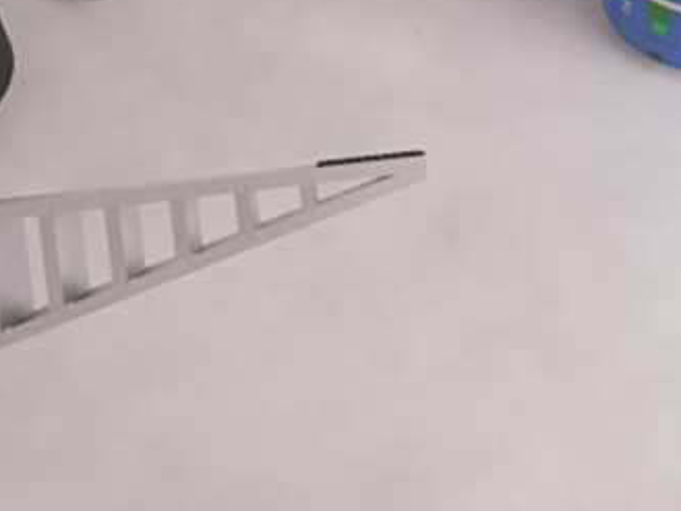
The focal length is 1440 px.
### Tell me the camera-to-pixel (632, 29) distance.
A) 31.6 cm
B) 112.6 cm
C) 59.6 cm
C) 59.6 cm

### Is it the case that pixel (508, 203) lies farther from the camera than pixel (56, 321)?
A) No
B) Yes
B) Yes

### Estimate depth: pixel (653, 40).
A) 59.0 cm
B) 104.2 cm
A) 59.0 cm

